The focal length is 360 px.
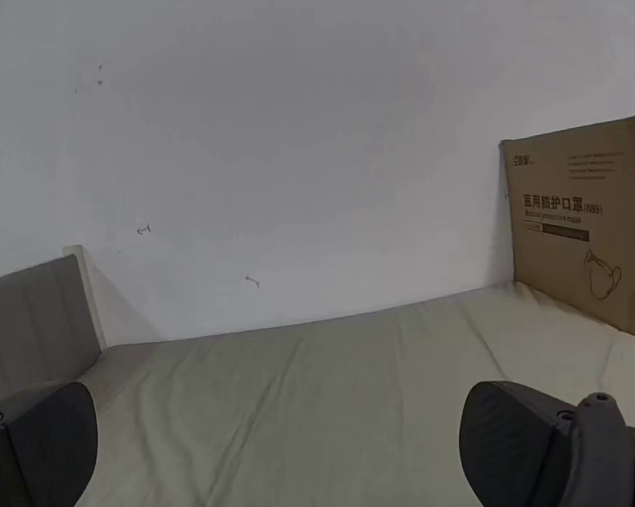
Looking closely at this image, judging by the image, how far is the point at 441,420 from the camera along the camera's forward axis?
0.581m

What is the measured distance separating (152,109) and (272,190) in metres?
0.485

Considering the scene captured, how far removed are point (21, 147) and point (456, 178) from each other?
157.0 centimetres

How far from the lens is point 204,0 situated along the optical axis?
37.18 inches

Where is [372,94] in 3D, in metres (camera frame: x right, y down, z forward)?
(0.181, -0.491, 1.034)

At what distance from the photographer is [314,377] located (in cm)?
84.3

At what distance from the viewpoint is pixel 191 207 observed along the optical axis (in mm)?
1068

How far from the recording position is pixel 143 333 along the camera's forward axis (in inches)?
44.59

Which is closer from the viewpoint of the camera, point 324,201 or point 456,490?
point 456,490

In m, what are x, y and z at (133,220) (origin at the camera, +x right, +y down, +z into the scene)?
(-0.605, -0.104, 1.064)

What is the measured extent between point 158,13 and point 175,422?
125.0 centimetres

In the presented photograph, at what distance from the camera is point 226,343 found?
1.141 meters

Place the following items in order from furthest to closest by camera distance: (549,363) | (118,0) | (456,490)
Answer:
1. (118,0)
2. (549,363)
3. (456,490)

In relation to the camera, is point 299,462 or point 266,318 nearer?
point 299,462

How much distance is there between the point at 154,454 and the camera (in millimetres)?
595

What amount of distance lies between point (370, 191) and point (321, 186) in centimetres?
15.3

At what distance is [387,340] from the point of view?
96.1cm

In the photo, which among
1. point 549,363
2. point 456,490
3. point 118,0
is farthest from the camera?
point 118,0

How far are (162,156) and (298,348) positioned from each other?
73.5 centimetres

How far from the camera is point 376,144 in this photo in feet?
3.487

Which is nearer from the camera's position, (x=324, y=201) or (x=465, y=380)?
(x=465, y=380)

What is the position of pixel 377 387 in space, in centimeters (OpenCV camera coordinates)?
(13.5, 29.4, 74.3)

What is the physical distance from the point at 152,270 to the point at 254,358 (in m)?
0.451
